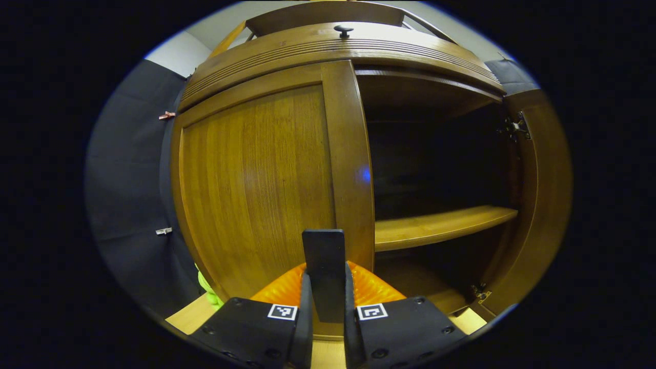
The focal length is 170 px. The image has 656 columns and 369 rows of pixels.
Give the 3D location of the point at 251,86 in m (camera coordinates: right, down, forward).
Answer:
(-0.090, -0.136, 0.145)

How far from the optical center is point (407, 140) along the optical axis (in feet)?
1.493

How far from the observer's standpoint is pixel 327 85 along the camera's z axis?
140mm

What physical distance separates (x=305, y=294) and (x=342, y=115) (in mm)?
171

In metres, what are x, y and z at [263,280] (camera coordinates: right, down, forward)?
(-0.086, 0.145, 0.176)

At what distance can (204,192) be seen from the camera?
6.75 inches

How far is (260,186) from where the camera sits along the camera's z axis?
16.2 cm

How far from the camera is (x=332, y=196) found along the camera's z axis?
15.3 centimetres

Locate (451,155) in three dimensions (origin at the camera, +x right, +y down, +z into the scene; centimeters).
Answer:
(34.6, -9.8, 35.1)

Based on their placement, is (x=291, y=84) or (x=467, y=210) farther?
(x=467, y=210)

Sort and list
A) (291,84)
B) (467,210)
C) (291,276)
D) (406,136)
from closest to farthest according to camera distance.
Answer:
1. (291,276)
2. (291,84)
3. (467,210)
4. (406,136)

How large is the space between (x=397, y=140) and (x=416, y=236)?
39.6 centimetres

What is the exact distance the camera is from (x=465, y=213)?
0.190 meters

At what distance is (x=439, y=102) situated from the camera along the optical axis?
0.226m

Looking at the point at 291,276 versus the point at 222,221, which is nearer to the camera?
the point at 291,276

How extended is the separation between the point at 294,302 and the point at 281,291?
0.016 meters

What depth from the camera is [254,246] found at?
17.1cm

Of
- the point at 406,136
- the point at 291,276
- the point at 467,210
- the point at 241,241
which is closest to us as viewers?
the point at 291,276

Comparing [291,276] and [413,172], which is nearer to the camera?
[291,276]

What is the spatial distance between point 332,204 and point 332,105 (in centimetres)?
11.0

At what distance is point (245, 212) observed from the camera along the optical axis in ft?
0.550

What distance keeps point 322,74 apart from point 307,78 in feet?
0.057

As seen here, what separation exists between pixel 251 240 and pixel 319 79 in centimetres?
22.1
